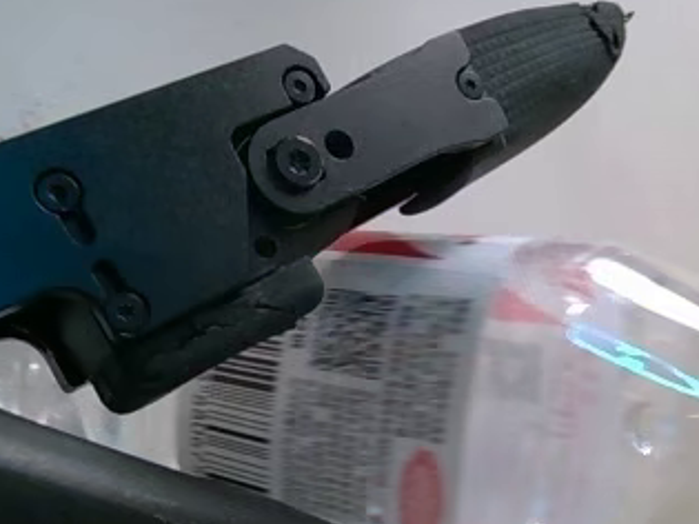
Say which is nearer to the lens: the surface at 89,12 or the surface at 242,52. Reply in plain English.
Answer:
I'd say the surface at 89,12.
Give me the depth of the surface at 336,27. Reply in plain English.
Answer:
Maybe 259 millimeters.
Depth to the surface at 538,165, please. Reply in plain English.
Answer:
Its depth is about 352 millimeters.
